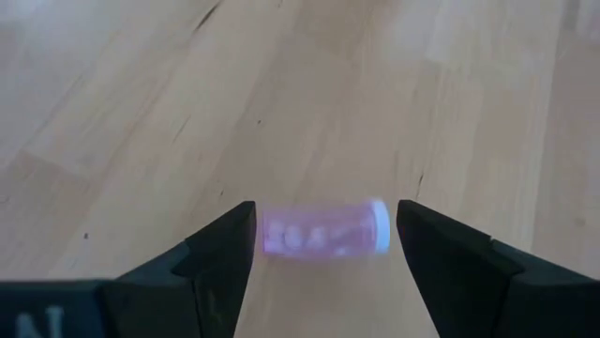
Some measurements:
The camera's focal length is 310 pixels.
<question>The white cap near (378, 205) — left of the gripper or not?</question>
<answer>Nope.</answer>
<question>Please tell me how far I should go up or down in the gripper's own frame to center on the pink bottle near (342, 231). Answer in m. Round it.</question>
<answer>Down by 0.03 metres.</answer>
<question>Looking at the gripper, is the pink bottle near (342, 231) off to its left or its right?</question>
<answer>Right.</answer>
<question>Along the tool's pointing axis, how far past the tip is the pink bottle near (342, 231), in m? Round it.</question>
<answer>Roughly 0.05 metres.</answer>
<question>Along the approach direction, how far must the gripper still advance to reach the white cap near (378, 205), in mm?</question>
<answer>Roughly 59 millimetres.</answer>
